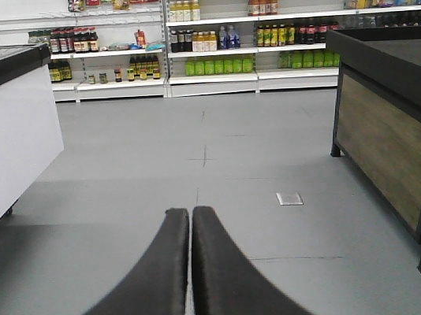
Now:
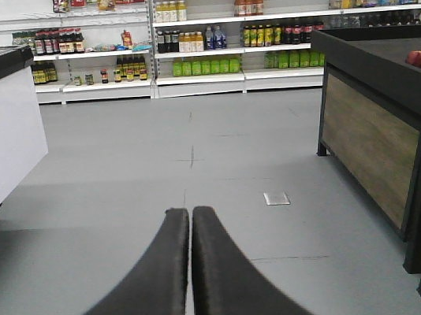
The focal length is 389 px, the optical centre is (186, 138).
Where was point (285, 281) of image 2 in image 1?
[298, 281]
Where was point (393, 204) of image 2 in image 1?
[408, 205]
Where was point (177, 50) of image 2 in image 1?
[191, 50]
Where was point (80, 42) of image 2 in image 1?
[94, 41]
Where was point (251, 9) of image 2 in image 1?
[265, 9]
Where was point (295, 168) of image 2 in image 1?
[308, 168]
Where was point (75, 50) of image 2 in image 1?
[89, 49]
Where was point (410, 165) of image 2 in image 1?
out of view
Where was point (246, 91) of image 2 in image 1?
[259, 91]
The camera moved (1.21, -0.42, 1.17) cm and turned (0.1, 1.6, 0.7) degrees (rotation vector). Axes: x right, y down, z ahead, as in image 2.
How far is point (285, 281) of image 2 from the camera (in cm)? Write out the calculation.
In image 1: (298, 281)
Lens distortion: small
Corrected for the turn = (298, 281) rotated by (-0.1, -1.6, -0.7) degrees = (288, 279)
Parallax in x = 288 - 285 = 3 px, too small to triangulate
Depth by eye ≈ 143.1 cm
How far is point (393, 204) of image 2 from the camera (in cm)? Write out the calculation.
In image 1: (408, 205)
Lens distortion: small
Corrected for the turn = (408, 205) rotated by (-0.1, -1.6, -0.7) degrees = (395, 202)
Parallax in x = 395 - 393 = 2 px, too small to triangulate
Depth by eye ≈ 151.6 cm
